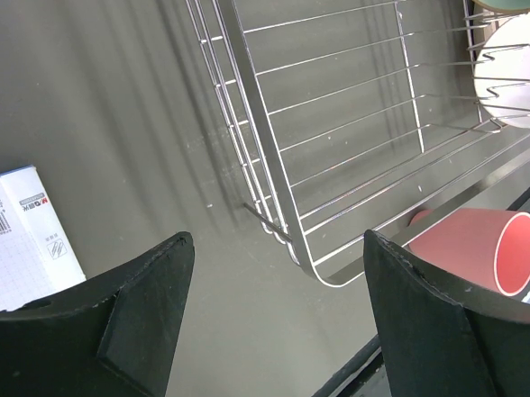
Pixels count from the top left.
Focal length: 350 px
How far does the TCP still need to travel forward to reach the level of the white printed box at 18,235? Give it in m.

About 0.03 m.

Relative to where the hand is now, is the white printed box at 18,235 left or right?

Easy: left.

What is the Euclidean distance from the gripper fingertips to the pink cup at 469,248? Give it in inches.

It measures 10 in.

